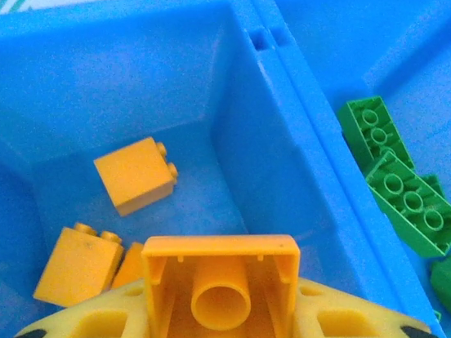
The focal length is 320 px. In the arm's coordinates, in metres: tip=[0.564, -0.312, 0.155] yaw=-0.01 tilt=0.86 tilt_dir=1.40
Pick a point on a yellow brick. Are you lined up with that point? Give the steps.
Yellow brick: at (136, 175)
Spot straight below the gripper: (221, 294)
Gap right in the image ≈ -0.034 m
Gap up in the image ≈ 0.070 m
Image right, in the arm's axes = (cos(yaw), sin(yaw)) = (cos(-0.01), sin(-0.01)) = (1.000, -0.010)
Image up, in the arm's axes = (-sin(yaw), cos(yaw)) = (0.010, 1.000)
Move = gap right × image right + gap up × image up = -0.034 × (1.000, -0.010) + 0.070 × (0.010, 1.000) = (-0.033, 0.070) m
New position = tip + move = (0.564, -0.312) + (-0.033, 0.070) = (0.531, -0.242) m
Length of the move = √((-0.033)² + 0.070²) = 0.077 m
Lined up (within 0.02 m)? 0.077 ≥ 0.02, so no
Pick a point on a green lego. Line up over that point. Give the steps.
Green lego: at (425, 221)
Spot straight below the gripper: (221, 294)
Gap right in the image ≈ 0.143 m
Gap up in the image ≈ 0.043 m
Image right, in the arm's axes = (cos(yaw), sin(yaw)) = (cos(-0.01), sin(-0.01)) = (1.000, -0.010)
Image up, in the arm's axes = (-sin(yaw), cos(yaw)) = (0.010, 1.000)
Move = gap right × image right + gap up × image up = 0.143 × (1.000, -0.010) + 0.043 × (0.010, 1.000) = (0.143, 0.042) m
New position = tip + move = (0.564, -0.312) + (0.143, 0.042) = (0.707, -0.270) m
Length of the move = √(0.143² + 0.042²) = 0.149 m
Lined up already (within 0.02 m)? 0.149 ≥ 0.02, so no
